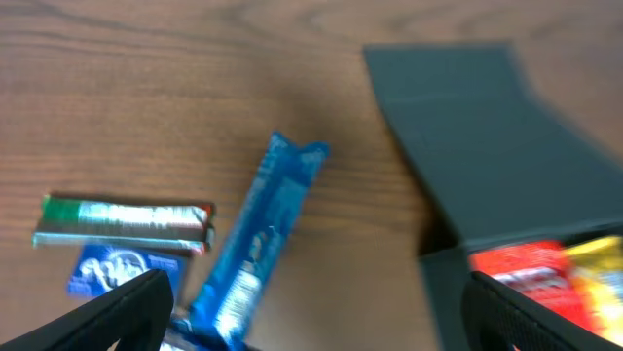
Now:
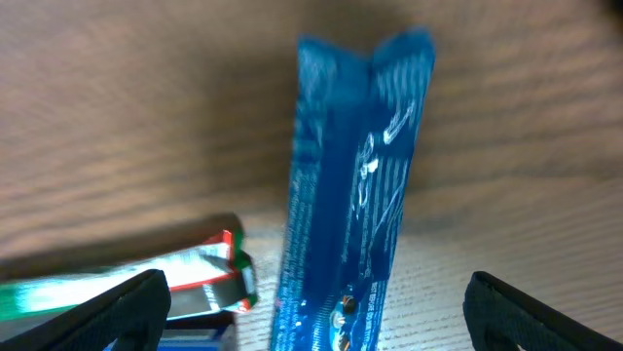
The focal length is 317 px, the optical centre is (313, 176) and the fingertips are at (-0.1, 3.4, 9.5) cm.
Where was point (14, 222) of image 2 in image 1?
[81, 174]
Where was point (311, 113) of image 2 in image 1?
[270, 157]
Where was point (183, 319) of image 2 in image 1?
[165, 247]
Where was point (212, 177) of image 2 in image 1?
[208, 181]
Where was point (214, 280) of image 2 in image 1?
[193, 228]
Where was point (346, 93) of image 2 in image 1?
[287, 154]
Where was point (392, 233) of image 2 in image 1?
[292, 216]
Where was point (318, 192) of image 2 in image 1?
[264, 187]
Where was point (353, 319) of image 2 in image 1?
[264, 245]
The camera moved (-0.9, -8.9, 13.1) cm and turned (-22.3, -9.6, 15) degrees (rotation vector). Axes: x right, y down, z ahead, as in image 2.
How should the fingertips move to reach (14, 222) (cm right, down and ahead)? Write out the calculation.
Match in image 1: (81, 174)
Lens distortion: small
Corrected for the turn = (81, 174) rotated by (22.3, 9.6, -15) degrees = (138, 104)
Shift in x = 138 - 14 = 124 px
Pixels from centre = 138 - 313 = -175 px
Depth = (focal length · move right - pixels from centre · move ahead) / shift = (317 · (-0.9) - (-175) · 13.1) / 124 = (-285.3 - (-2292.5)) / 124 = 2007.2 / 124 = 16.2 cm
Right of the camera ≈ -15.5 cm
Down from the camera ≈ 2.4 cm
Offset = (right, down, depth) - fingertips = (-15.5, 2.4, 16.2) - (-0.1, 3.4, 9.5) = (-15.4, -1.0, 6.7) cm
Between the fingers? no
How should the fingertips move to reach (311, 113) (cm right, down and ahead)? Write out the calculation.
Match in image 1: (270, 157)
Lens distortion: small
Corrected for the turn = (270, 157) rotated by (22.3, 9.6, -15) degrees = (301, 32)
Shift in y = 32 - 113 = -81 px
Pixels from centre = 32 - 176 = -144 px
Depth = (focal length · move down - pixels from centre · move ahead) / shift = (317 · (-8.9) - (-144) · 13.1) / (-81) = (-2821.3 - (-1886.4)) / (-81) = -934.9 / (-81) = 11.5 cm
Right of the camera = (x - centre x) · depth / focal length = (311 - 313) · 11.5 / 317 = -0.1 cm
Down from the camera = (y - centre y) · depth / focal length = (113 - 176) · 11.5 / 317 = -2.3 cm
Offset = (right, down, depth) - fingertips = (-0.1, -2.3, 11.5) - (-0.1, 3.4, 9.5) = (0.0, -5.7, 2.0) cm
Between the fingers? no
